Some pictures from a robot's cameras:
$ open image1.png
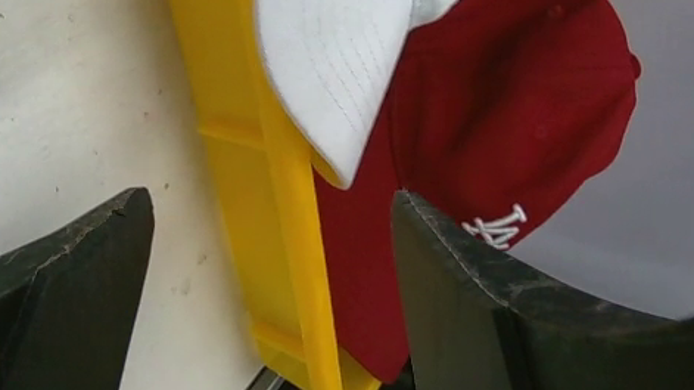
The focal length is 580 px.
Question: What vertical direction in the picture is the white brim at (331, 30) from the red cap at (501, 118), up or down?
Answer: up

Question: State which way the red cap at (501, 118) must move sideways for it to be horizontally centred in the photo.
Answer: left

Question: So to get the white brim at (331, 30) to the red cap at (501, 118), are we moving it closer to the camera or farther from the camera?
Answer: farther

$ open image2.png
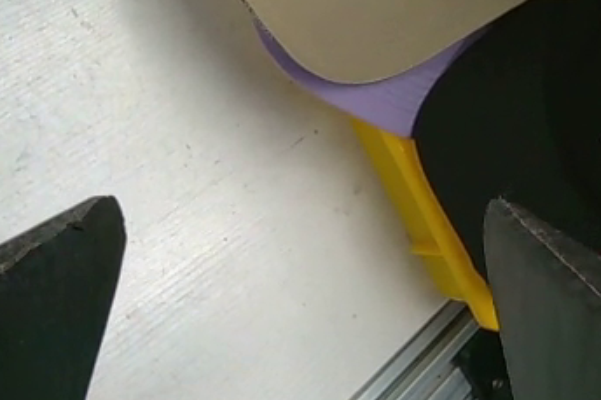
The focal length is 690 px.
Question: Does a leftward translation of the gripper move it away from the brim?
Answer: yes

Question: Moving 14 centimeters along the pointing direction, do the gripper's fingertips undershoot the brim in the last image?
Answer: yes

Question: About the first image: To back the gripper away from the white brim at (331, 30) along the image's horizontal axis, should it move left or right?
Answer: left

